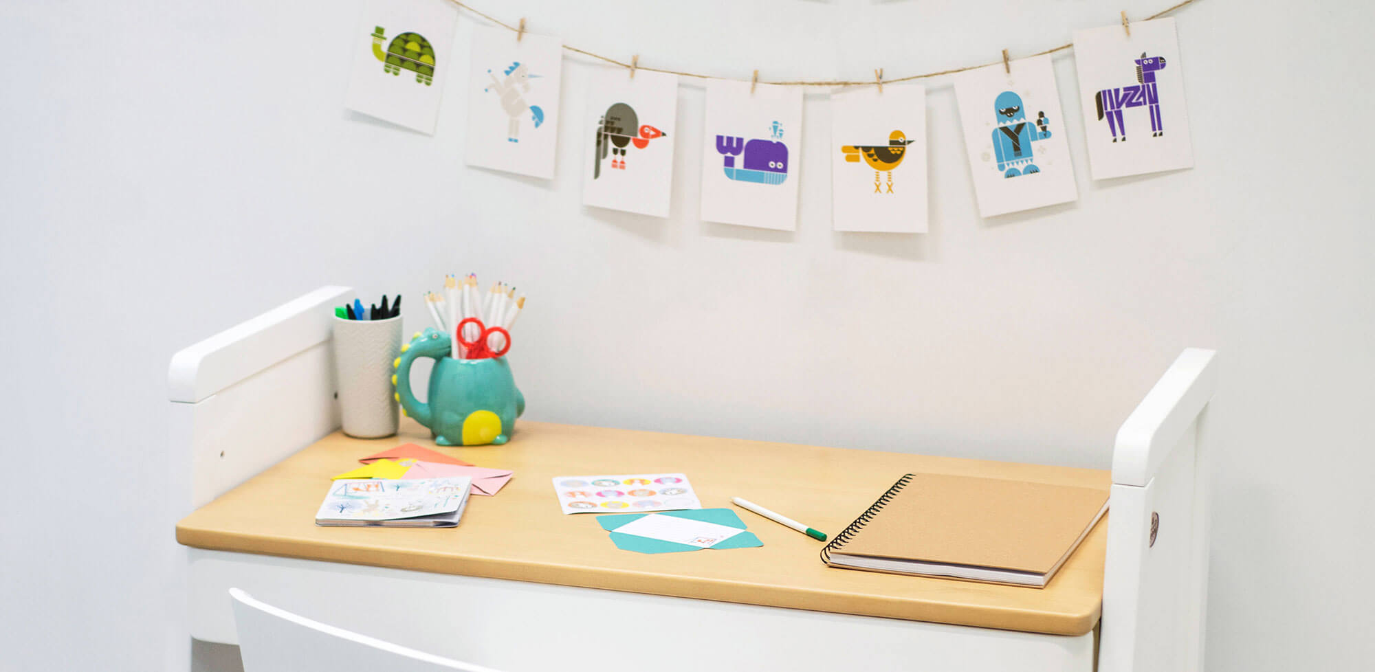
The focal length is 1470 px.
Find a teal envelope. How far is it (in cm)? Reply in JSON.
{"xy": [675, 545], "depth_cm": 127.2}
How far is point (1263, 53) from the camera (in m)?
1.490
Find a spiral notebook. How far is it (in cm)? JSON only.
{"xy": [969, 529], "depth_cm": 128.8}
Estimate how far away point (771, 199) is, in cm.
159.9
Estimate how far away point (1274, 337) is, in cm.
151.8
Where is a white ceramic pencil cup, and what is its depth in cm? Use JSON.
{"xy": [366, 374], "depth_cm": 151.9}
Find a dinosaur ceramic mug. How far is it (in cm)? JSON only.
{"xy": [459, 393], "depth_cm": 150.6}
